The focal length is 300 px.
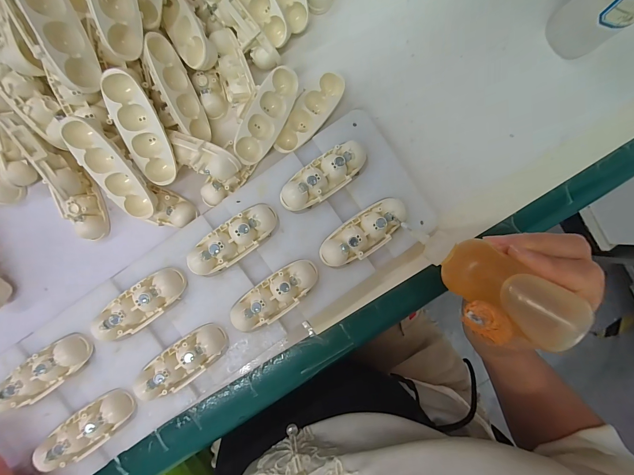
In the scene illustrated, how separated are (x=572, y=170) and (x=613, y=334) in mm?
1344

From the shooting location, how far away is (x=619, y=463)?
0.785 ft

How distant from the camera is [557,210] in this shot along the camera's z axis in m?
0.231

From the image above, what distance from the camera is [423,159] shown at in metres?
0.227

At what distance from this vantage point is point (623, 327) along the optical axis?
3.629ft

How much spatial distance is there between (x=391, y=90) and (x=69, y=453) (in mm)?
323

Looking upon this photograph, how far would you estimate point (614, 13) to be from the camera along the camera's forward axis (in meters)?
0.185

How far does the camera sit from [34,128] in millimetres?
183

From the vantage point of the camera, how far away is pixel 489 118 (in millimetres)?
227

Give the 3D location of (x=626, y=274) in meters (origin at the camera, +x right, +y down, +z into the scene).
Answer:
(0.998, 0.119, 0.973)

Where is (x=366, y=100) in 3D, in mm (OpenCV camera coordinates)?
(37, -102, 224)

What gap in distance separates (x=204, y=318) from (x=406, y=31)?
251 millimetres

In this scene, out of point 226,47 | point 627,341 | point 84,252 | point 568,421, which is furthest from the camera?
point 627,341

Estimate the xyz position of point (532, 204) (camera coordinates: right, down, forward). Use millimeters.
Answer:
(164, -25, 229)

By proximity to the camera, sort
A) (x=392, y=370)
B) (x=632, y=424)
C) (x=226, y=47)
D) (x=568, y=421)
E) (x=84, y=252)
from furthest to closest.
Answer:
(x=632, y=424) → (x=392, y=370) → (x=568, y=421) → (x=84, y=252) → (x=226, y=47)

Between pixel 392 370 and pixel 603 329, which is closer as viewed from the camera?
pixel 392 370

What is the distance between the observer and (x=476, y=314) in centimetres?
15.7

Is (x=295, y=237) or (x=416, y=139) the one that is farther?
(x=416, y=139)

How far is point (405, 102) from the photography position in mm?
226

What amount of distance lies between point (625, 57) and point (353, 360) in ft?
1.225

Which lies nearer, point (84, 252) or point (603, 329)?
point (84, 252)

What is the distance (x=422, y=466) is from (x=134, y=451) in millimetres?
205

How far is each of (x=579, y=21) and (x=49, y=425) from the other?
45.2 centimetres
